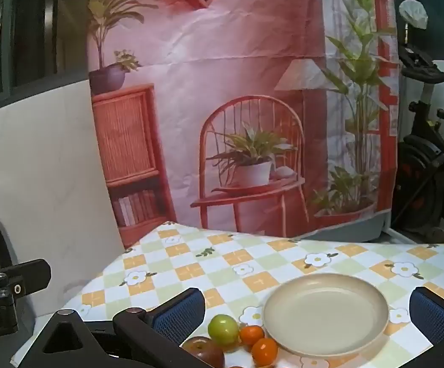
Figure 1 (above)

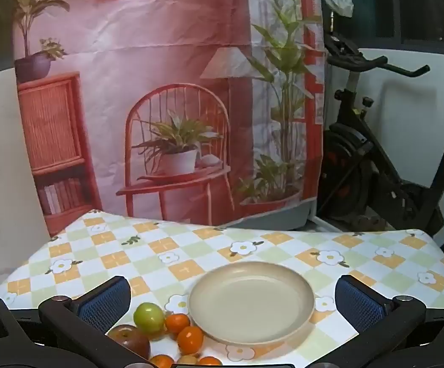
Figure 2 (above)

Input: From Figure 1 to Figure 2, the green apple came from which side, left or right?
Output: right
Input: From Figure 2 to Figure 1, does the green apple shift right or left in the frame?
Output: right
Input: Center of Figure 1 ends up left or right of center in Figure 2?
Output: left
